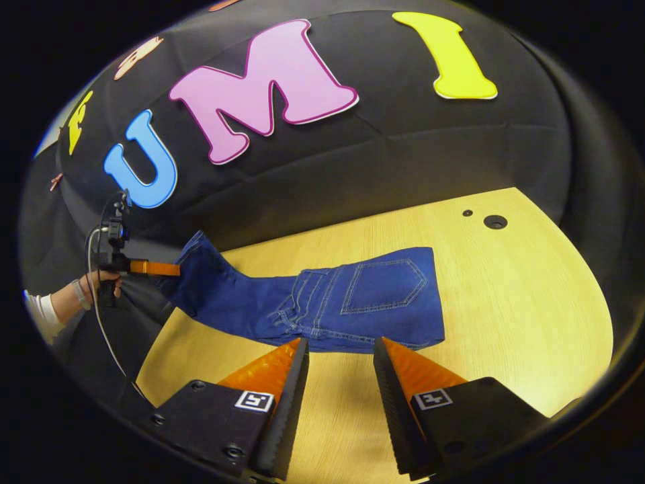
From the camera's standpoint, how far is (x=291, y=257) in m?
0.584

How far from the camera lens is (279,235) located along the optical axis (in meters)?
0.673

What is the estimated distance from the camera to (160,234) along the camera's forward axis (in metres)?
0.647

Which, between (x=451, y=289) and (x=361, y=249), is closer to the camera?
(x=451, y=289)

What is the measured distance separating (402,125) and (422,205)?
0.817ft

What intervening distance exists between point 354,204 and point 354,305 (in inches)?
12.56

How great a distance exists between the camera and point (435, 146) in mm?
376

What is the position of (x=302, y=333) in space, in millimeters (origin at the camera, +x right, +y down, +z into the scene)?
(-36, 174, 330)

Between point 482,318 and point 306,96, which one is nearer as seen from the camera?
point 482,318

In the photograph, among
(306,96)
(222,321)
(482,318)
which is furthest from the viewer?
(222,321)

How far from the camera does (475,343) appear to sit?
208 millimetres

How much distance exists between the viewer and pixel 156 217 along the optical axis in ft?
1.941

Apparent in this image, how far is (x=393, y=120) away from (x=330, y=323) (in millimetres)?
444

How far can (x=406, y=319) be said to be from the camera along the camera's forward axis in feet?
0.876

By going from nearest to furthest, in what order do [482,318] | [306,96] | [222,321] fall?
1. [482,318]
2. [306,96]
3. [222,321]

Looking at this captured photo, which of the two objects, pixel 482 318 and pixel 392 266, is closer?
pixel 482 318

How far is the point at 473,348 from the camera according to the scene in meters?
0.204

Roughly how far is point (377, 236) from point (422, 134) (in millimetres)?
291

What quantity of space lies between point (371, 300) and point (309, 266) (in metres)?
0.235

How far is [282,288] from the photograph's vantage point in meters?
0.480

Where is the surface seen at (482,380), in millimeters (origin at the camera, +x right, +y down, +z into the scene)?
(74, 73, 58)

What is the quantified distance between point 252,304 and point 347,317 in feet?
0.894

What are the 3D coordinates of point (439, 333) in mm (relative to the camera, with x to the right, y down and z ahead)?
(156, 139, 232)
